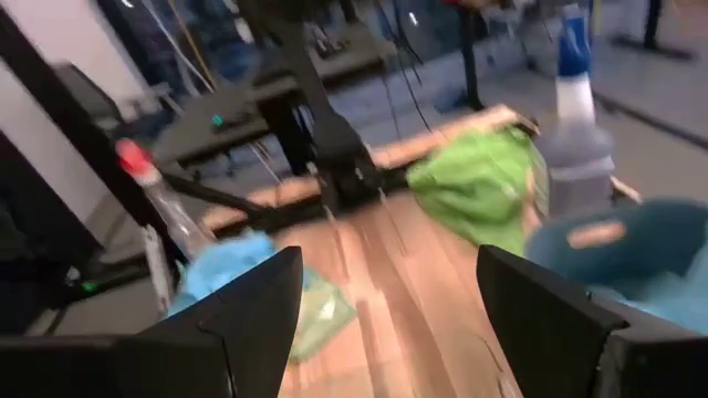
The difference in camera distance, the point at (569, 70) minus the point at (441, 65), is -324 cm.
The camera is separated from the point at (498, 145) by 71 cm.
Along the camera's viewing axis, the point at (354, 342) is 48 cm out.
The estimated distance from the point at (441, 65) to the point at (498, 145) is 325 cm.
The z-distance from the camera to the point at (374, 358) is 45 cm.
